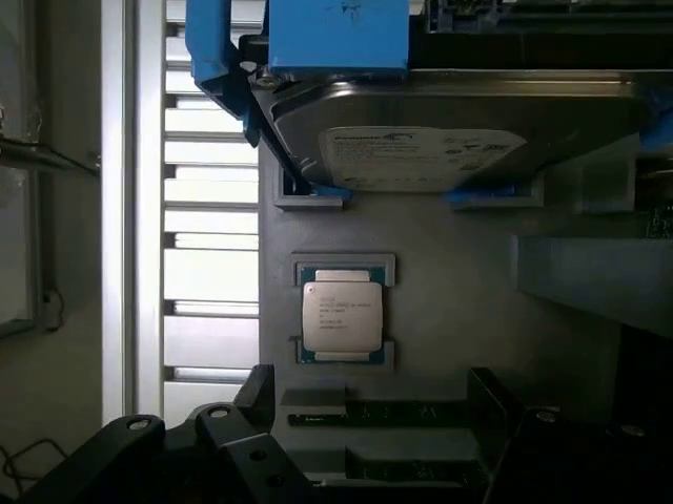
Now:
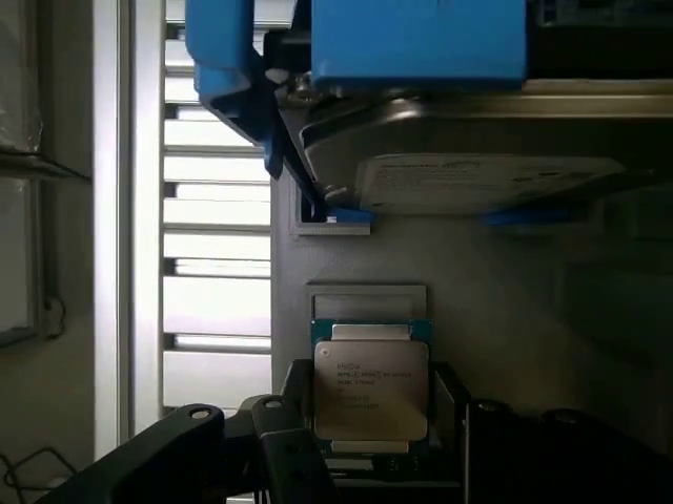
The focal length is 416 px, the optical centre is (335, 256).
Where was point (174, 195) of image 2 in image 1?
[174, 176]
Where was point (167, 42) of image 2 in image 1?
[168, 39]
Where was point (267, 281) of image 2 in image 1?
[256, 252]
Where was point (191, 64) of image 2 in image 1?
[189, 59]
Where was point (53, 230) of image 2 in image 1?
[51, 224]
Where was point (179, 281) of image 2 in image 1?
[179, 254]
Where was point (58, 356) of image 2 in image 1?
[57, 348]
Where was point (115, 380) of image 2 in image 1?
[121, 342]
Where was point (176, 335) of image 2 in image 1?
[175, 302]
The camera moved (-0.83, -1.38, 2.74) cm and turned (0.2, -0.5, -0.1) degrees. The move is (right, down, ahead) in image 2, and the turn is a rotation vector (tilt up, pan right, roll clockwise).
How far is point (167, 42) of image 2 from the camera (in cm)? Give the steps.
Match in image 1: (168, 39)
Lens distortion: small
Corrected for the turn = (168, 39) rotated by (-0.2, 0.5, 0.1) degrees = (173, 41)
Shift in x = 173 - 167 = 6 px, too small to triangulate
Estimated depth ≈ 20.9 cm
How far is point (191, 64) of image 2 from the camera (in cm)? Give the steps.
Match in image 1: (189, 59)
Lens distortion: small
Corrected for the turn = (189, 59) rotated by (-0.2, 0.5, 0.1) degrees = (194, 61)
Shift in x = 194 - 191 = 3 px, too small to triangulate
Estimated depth ≈ 20.9 cm
